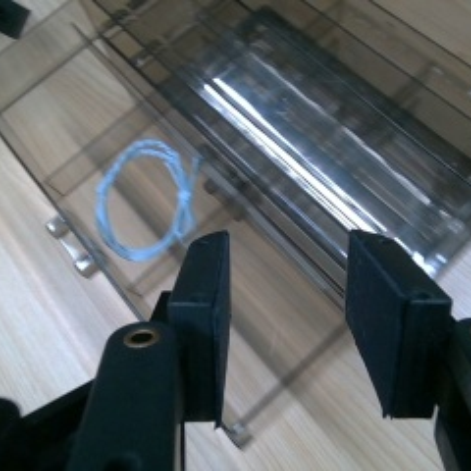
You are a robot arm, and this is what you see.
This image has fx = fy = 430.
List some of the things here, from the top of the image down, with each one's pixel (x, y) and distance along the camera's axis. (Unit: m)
- black plastic part: [199, 301]; 0.087 m
- black plastic part: [132, 415]; 0.064 m

